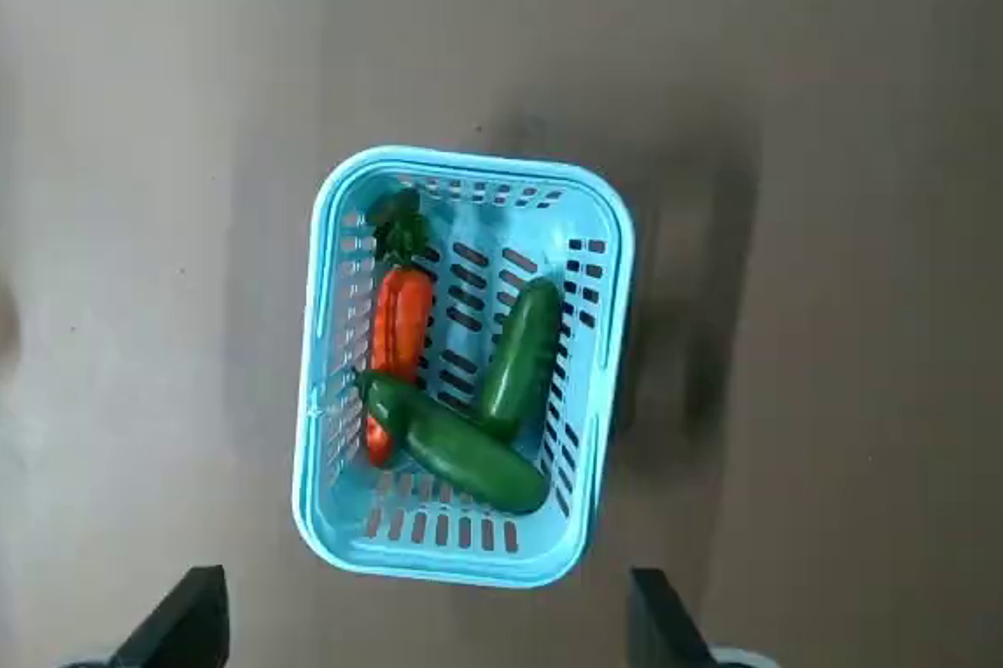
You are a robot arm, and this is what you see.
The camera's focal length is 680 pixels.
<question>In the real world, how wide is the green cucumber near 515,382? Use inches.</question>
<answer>1.9in</answer>
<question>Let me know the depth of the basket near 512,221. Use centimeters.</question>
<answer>56.2cm</answer>
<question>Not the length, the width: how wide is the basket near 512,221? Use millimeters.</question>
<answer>198mm</answer>
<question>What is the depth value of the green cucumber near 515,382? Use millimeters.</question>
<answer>538mm</answer>
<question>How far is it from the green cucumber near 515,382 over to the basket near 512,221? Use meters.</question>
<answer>0.134m</answer>
